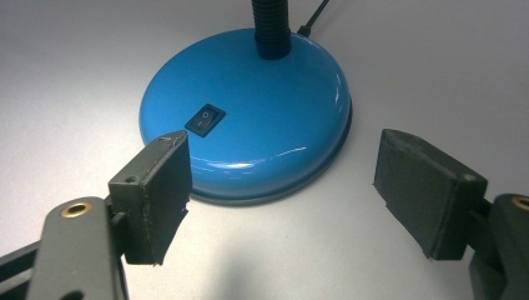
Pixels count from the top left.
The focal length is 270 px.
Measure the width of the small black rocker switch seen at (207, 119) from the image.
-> 2.1 cm.
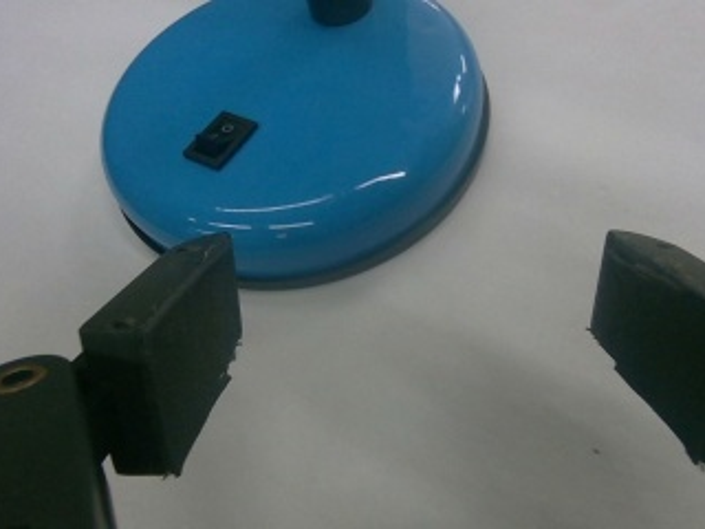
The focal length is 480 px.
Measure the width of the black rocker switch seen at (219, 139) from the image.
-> 2.0 cm.
